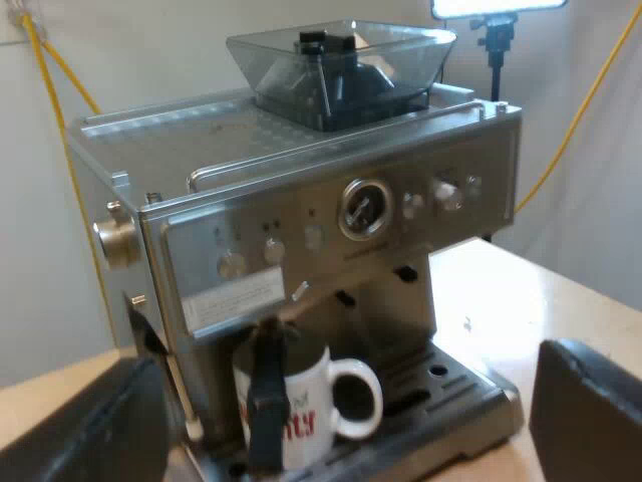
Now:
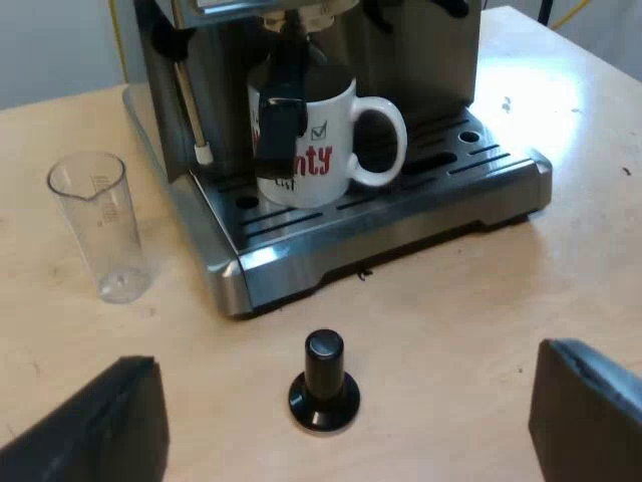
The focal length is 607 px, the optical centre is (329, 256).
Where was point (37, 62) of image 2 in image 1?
[27, 320]
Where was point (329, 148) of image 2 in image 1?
[312, 412]
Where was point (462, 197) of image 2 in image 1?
[442, 434]
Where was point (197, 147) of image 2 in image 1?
[188, 423]
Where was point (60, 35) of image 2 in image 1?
[50, 293]
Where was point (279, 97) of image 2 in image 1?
[264, 398]
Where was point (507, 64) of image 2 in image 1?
[461, 283]
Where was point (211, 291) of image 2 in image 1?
out of view
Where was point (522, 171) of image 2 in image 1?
[492, 400]
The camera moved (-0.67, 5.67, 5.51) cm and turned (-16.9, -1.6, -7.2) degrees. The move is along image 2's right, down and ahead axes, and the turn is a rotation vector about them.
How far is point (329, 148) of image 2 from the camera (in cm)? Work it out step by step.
In image 1: (312, 412)
Lens distortion: small
Without the rotation = (312, 412) rotated by (16.9, 1.6, 7.2) degrees = (322, 228)
Shift in y = 228 - 148 = 80 px
Pixels from centre = 228 - 256 = -28 px
Depth = (focal length × move down - pixels from centre × move ahead) / shift = (607 × 5.67 - (-28) × 5.51) / 80 = (3441.69 - (-154.28)) / 80 = 3595.97 / 80 = 44.9 cm
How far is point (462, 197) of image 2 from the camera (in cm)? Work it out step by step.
In image 1: (442, 434)
Lens distortion: small
Without the rotation = (442, 434) rotated by (16.9, 1.6, 7.2) degrees = (443, 264)
Shift in y = 264 - 197 = 67 px
Pixels from centre = 264 - 256 = 8 px
Depth = (focal length × move down - pixels from centre × move ahead) / shift = (607 × 5.67 - 8 × 5.51) / 67 = (3441.69 - 44.08) / 67 = 3397.61 / 67 = 50.7 cm
